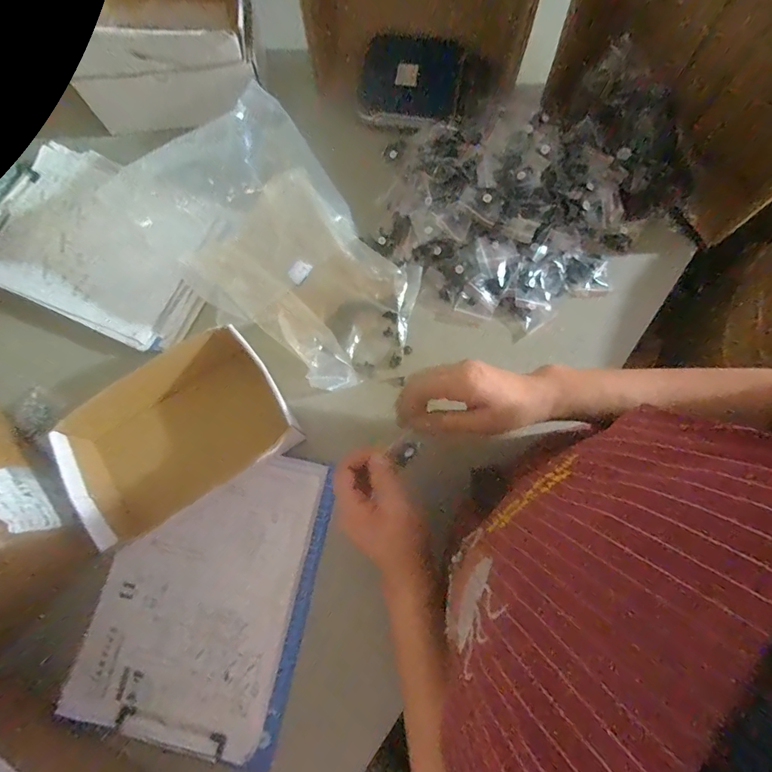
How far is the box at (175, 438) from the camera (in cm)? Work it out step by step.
Edge pixels: (67, 494), (270, 375)
True size ≈ 26.8 cm
Apparent size = sqrt((270 - 67)^2 + (494 - 375)^2) = 235 px
Focal length ≈ 410 px
Depth = focal length * true size / apparent size = 410 * 26.8 / 235 = 46.8 cm
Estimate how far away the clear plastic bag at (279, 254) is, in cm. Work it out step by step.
Edge pixels: (176, 139), (376, 375)
True size ≈ 37.0 cm
Apparent size = sqrt((376 - 176)^2 + (375 - 139)^2) = 309 px
Depth = focal length * true size / apparent size = 410 * 37.0 / 309 = 49.1 cm
